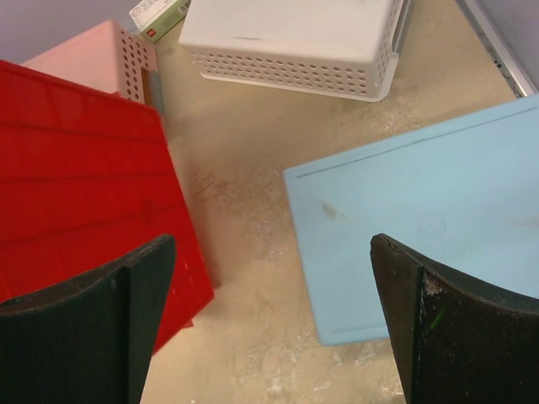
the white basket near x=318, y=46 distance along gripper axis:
30.0 cm
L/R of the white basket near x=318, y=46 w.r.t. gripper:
right
